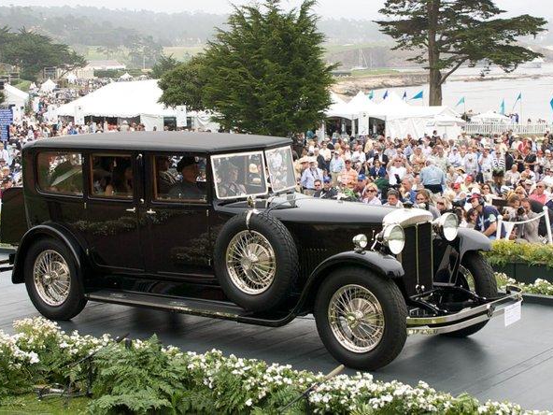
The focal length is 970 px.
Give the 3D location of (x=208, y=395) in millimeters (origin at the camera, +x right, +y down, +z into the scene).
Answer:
(-533, 1481, 7609)

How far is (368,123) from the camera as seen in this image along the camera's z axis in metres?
41.2

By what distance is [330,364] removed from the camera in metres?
8.60

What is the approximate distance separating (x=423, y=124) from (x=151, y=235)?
3110 centimetres

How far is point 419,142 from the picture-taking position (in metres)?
31.2

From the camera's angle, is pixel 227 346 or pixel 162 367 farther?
pixel 227 346

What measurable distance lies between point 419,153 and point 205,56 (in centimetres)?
2076

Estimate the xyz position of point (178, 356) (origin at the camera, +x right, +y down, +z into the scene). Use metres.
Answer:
(-0.81, 1.23, 8.01)

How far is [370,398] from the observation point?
7.00m

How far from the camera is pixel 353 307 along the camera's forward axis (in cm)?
839

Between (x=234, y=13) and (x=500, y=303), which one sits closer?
(x=500, y=303)

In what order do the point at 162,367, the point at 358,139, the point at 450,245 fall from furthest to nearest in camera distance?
the point at 358,139
the point at 450,245
the point at 162,367

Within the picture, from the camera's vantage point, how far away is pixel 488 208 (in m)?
14.8

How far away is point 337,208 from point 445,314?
140 centimetres

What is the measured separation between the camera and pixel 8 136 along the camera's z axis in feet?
129

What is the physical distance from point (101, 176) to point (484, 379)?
4.46 m

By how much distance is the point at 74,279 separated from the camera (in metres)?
10.1

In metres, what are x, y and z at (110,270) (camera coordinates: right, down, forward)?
(-1.75, 0.67, 10.22)

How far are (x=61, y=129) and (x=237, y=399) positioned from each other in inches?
1622

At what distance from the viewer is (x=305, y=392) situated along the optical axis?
716cm

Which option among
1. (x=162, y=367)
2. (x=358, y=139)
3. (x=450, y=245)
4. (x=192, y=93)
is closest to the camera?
(x=162, y=367)

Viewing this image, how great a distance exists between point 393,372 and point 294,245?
144cm

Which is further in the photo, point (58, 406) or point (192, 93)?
point (192, 93)
